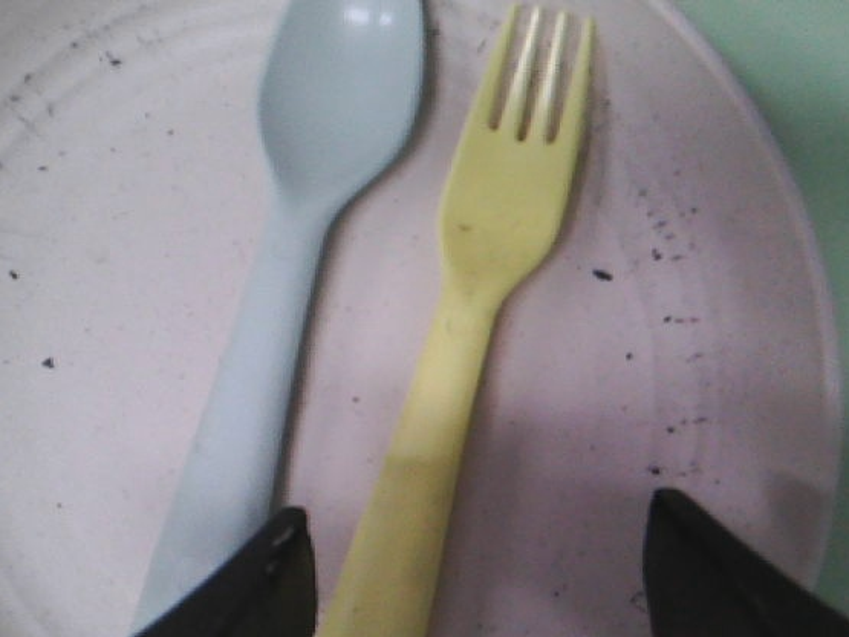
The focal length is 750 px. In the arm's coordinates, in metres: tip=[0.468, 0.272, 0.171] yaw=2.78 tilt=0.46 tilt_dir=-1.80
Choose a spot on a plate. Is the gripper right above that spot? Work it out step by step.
Plate: pixel (663, 356)
Going straight down, the gripper lands at: (502, 523)
Gap right in the picture ≈ 0.034 m
Gap up in the picture ≈ 0.033 m
Picture right, in the arm's axes = (cos(yaw), sin(yaw)) = (cos(2.78), sin(2.78)) = (-0.935, 0.354)
Picture up, in the arm's axes = (-sin(yaw), cos(yaw)) = (-0.354, -0.935)
Move = gap right × picture right + gap up × picture up = 0.034 × (-0.935, 0.354) + 0.033 × (-0.354, -0.935) = (-0.043, -0.019) m
Goal = tip + move = (0.468, 0.272) + (-0.043, -0.019) = (0.425, 0.253) m
Length of the move = √((-0.043)² + (-0.019)²) = 0.047 m
Lined up (within 0.02 m)? 0.047 ≥ 0.02, so no
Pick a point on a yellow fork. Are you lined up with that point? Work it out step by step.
Yellow fork: pixel (505, 195)
Going straight down, the gripper lands at: (502, 523)
Gap right in the picture ≈ 0.003 m
Gap up in the picture ≈ 0.066 m
Picture right, in the arm's axes = (cos(yaw), sin(yaw)) = (cos(2.78), sin(2.78)) = (-0.935, 0.354)
Picture up, in the arm's axes = (-sin(yaw), cos(yaw)) = (-0.354, -0.935)
Move = gap right × picture right + gap up × picture up = 0.003 × (-0.935, 0.354) + 0.066 × (-0.354, -0.935) = (-0.026, -0.061) m
Goal = tip + move = (0.468, 0.272) + (-0.026, -0.061) = (0.442, 0.211) m
Length of the move = √((-0.026)² + (-0.061)²) = 0.066 m
Lined up (within 0.02 m)? 0.066 ≥ 0.02, so no
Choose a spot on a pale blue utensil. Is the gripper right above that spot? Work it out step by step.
Pale blue utensil: pixel (343, 83)
Going straight down, the gripper lands at: (502, 523)
Gap right in the picture ≈ -0.031 m
Gap up in the picture ≈ 0.092 m
Picture right, in the arm's axes = (cos(yaw), sin(yaw)) = (cos(2.78), sin(2.78)) = (-0.935, 0.354)
Picture up, in the arm's axes = (-sin(yaw), cos(yaw)) = (-0.354, -0.935)
Move = gap right × picture right + gap up × picture up = -0.031 × (-0.935, 0.354) + 0.092 × (-0.354, -0.935) = (-0.004, -0.097) m
Goal = tip + move = (0.468, 0.272) + (-0.004, -0.097) = (0.464, 0.175) m
Length of the move = √((-0.004)² + (-0.097)²) = 0.097 m
Lined up (within 0.02 m)? 0.097 ≥ 0.02, so no
